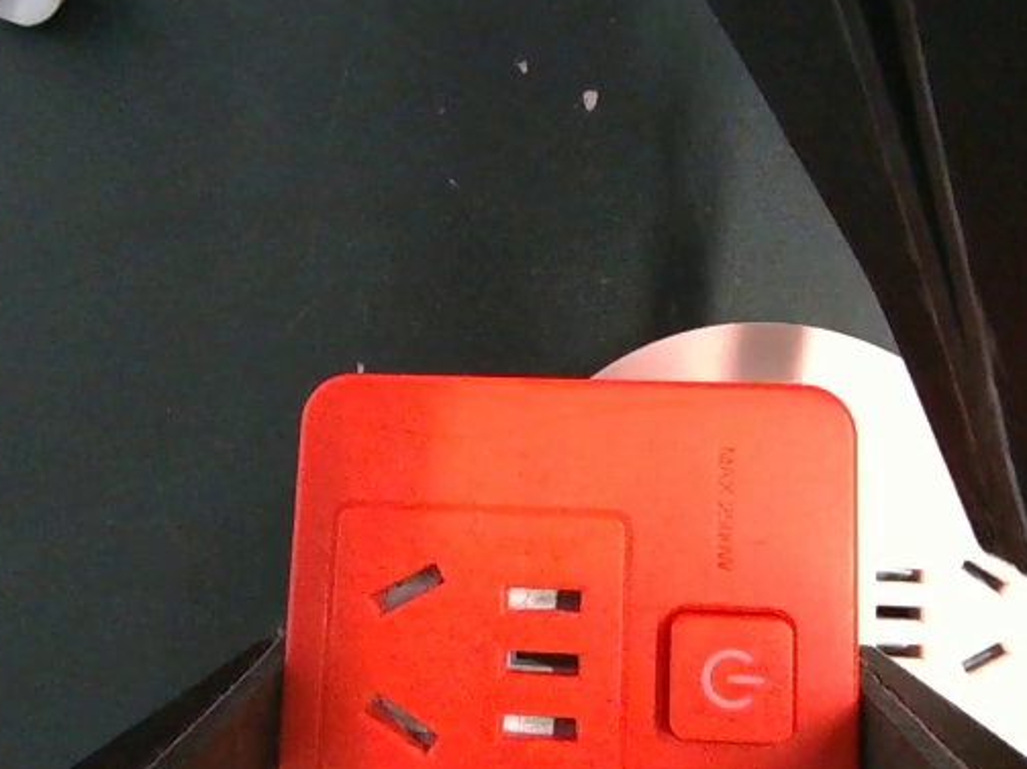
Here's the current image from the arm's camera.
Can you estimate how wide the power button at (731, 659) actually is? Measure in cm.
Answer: about 1.2 cm
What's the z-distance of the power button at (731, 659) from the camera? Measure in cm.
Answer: about 7.8 cm
